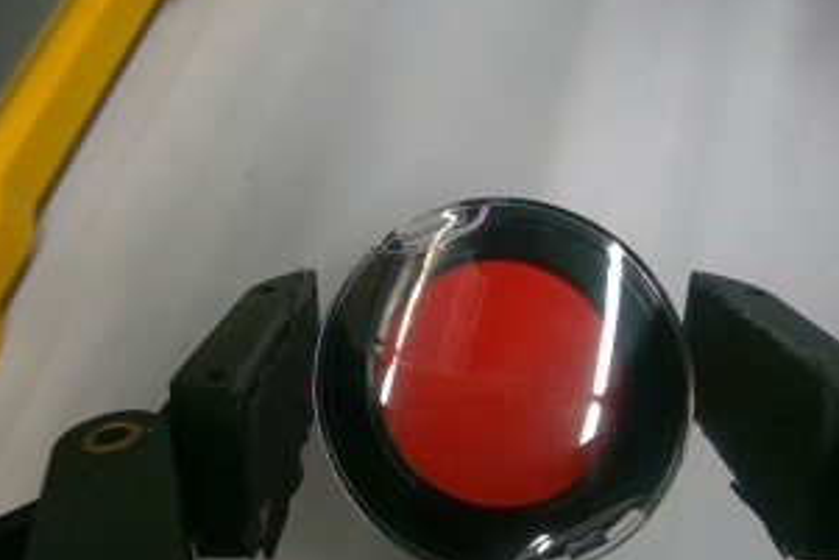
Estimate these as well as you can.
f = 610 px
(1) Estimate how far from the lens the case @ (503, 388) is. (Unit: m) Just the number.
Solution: 0.083
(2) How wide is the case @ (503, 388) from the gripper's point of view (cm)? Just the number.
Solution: 5.1
